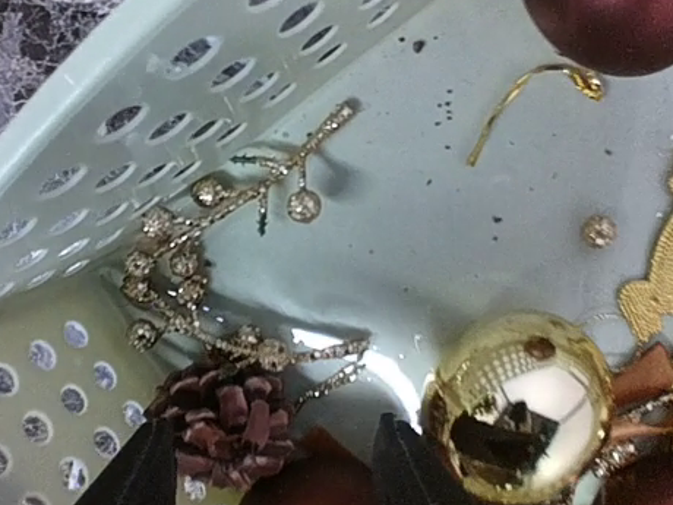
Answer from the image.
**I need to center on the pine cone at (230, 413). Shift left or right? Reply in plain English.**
Left!

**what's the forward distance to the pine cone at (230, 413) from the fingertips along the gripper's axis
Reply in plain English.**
Looks like 0.020m.

